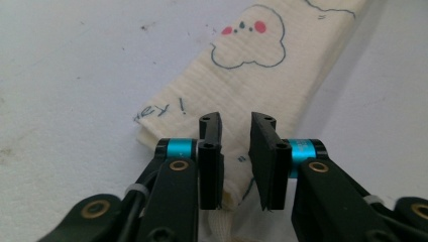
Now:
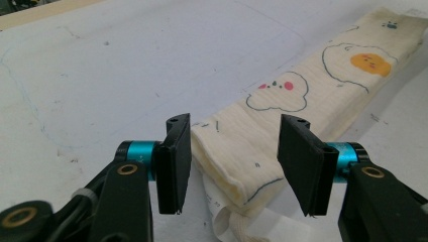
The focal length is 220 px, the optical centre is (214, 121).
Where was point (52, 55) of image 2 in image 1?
out of view
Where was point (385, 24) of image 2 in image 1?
out of view
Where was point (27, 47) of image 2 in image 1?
out of view
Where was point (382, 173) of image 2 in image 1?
on the gripper
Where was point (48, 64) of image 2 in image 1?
out of view
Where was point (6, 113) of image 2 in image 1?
out of view
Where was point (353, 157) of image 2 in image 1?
on the gripper
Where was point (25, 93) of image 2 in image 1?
out of view
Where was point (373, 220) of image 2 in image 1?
on the gripper
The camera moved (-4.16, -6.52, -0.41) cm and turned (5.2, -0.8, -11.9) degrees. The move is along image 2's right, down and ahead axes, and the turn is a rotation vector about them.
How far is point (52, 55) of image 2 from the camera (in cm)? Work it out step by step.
Same point in image 1: out of view, so can't triangulate
Estimated depth ≈ 22.7 cm
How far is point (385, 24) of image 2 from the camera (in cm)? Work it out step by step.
Same point in image 1: out of view, so can't triangulate
Estimated depth ≈ 25.3 cm
